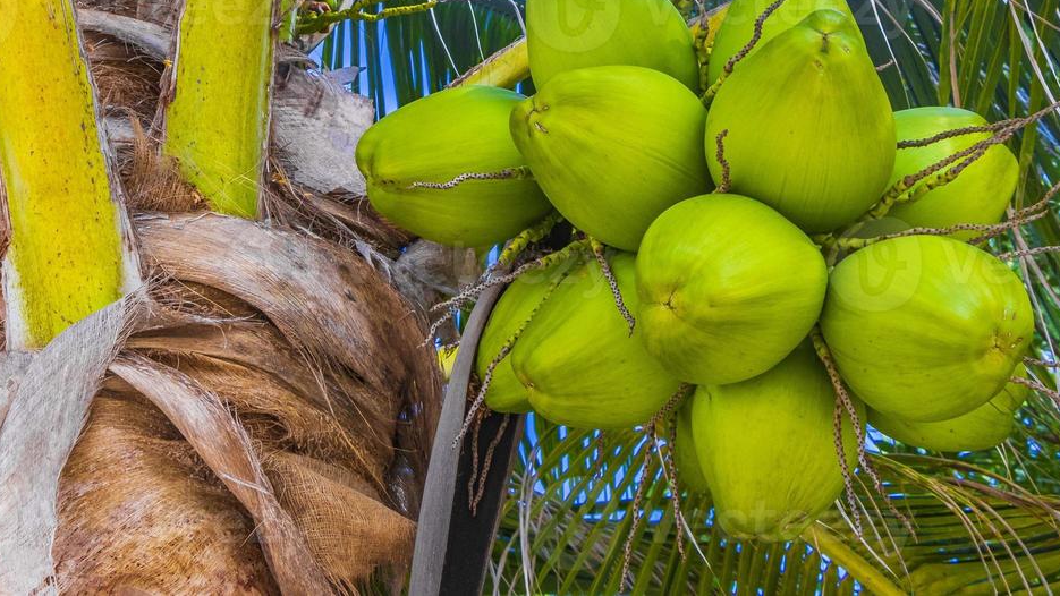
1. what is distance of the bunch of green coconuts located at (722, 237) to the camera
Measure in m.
Close to 1.96 m.
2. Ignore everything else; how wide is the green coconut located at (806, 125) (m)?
Just about 0.19 m.
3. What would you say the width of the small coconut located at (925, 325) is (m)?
I'd estimate 0.19 m.
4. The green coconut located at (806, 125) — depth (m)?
It's roughly 2.00 m from the lens.
